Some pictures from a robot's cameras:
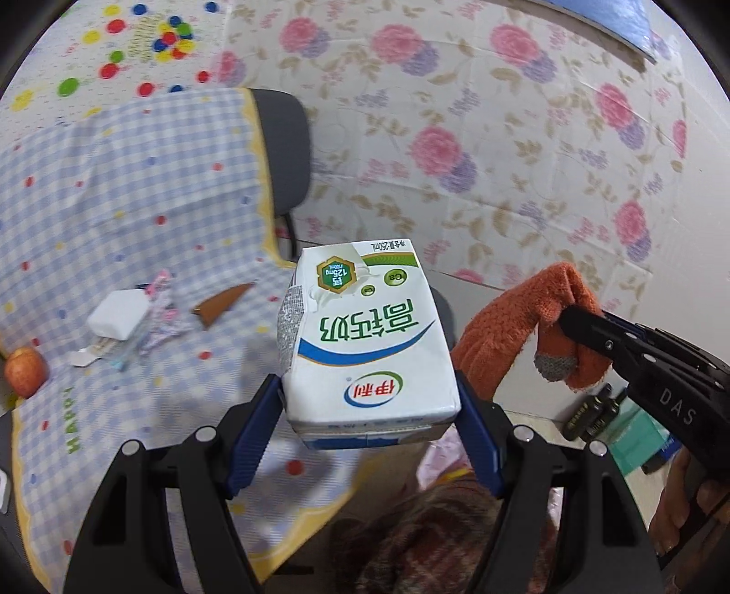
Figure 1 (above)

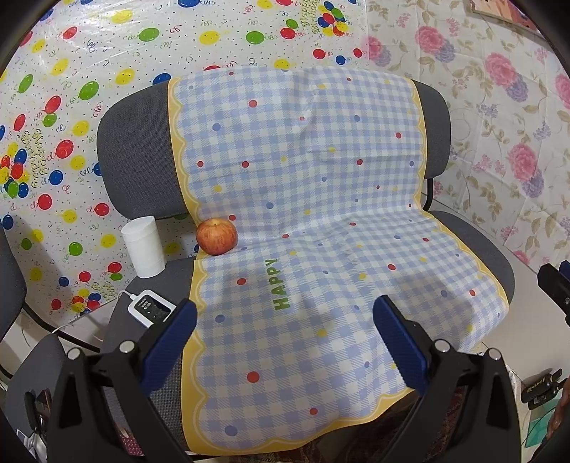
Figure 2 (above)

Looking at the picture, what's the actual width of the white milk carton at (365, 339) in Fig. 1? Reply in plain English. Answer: Just about 2.8 inches.
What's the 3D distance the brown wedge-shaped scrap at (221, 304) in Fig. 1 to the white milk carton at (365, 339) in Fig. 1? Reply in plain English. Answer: Just about 12.5 inches.
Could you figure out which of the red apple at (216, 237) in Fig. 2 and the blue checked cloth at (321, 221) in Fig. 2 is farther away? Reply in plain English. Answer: The blue checked cloth is more distant.
